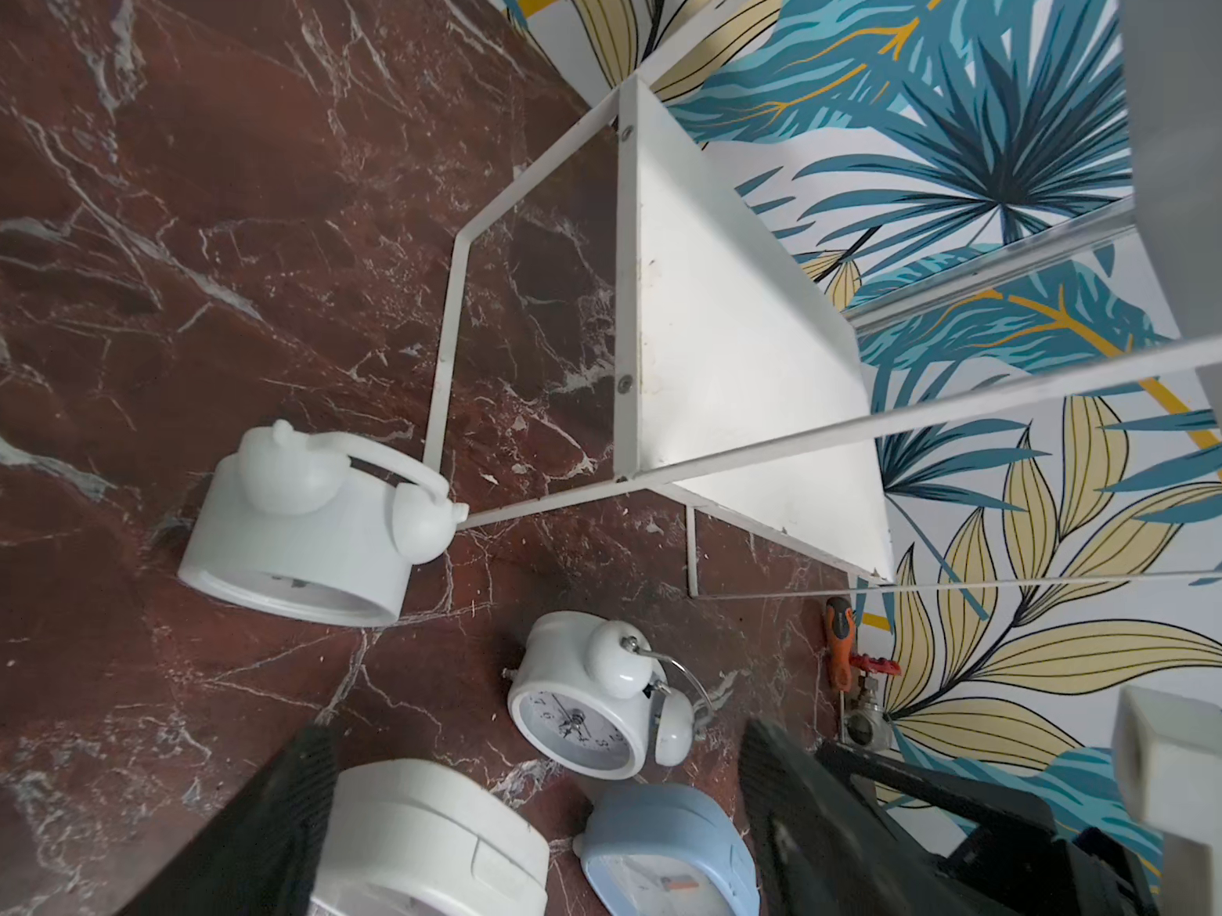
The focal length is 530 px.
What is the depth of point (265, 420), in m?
0.267
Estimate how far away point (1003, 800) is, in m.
0.211
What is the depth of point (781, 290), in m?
0.340
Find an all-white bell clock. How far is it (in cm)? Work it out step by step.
Location: (596, 708)
Opposite edges: (526, 652), (688, 749)
Span in pixels = sqrt((688 - 526)^2 + (749 - 652)^2) = 189 px
Real span ≈ 9.7 cm
Distance from the camera = focal length * real span / span in pixels = 530 * 9.7 / 189 = 27.2 cm
